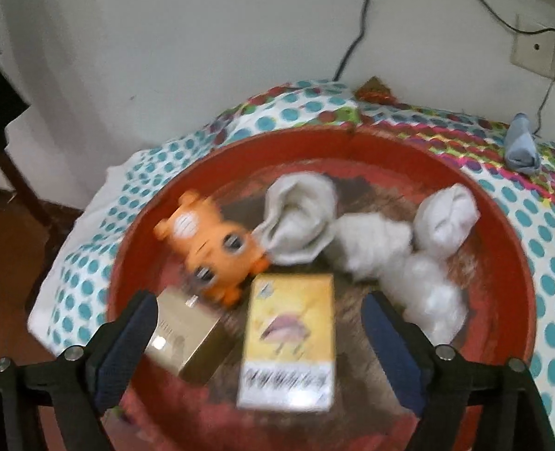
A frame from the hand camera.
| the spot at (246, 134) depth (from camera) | 0.331 meters. |
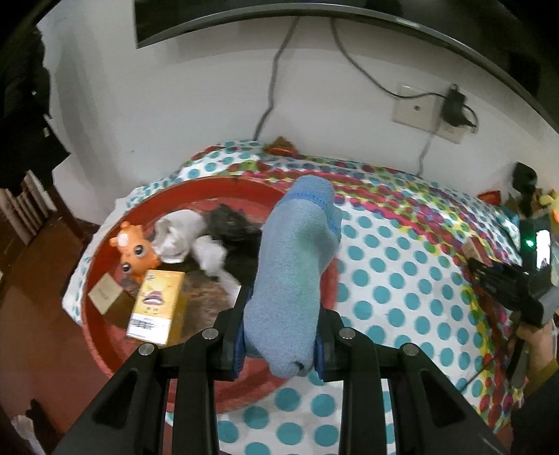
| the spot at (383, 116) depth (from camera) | 0.339 meters. |
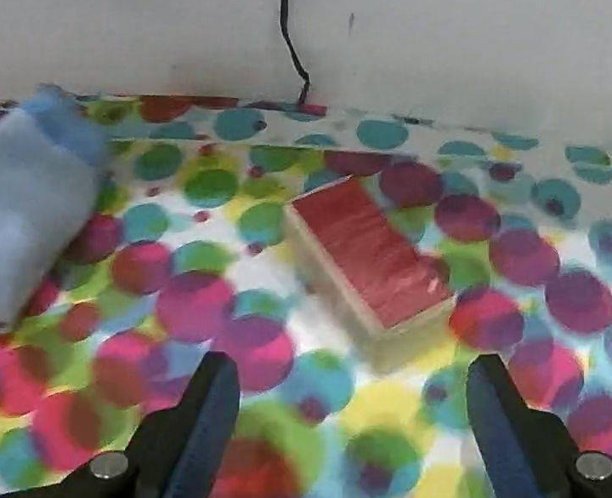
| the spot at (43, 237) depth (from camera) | 0.178 meters. |
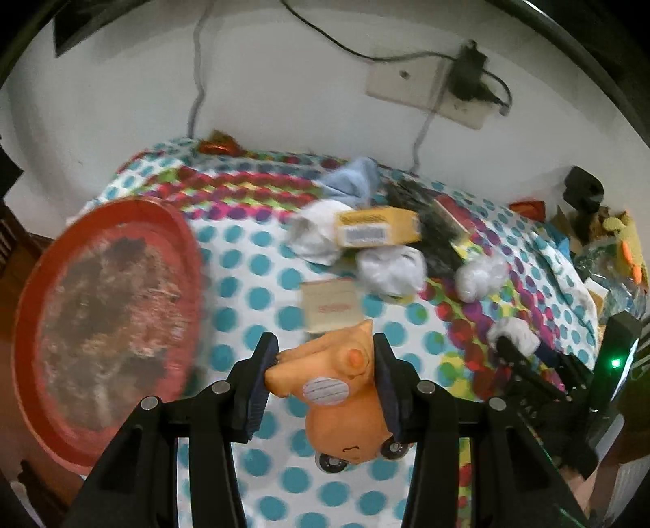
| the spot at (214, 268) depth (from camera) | 0.238 meters. |
